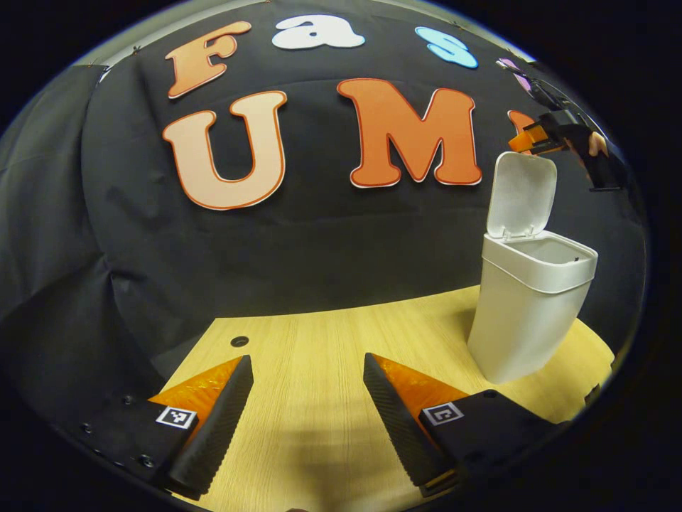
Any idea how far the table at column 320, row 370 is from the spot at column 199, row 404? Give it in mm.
About 425 millimetres.
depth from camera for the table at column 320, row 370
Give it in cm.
About 43.9 centimetres.
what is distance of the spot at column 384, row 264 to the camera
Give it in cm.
About 57.8 centimetres.
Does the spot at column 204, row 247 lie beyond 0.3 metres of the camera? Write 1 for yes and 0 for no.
1
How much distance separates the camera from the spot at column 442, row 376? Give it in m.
About 0.383 metres.
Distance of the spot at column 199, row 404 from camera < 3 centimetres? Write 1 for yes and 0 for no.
0
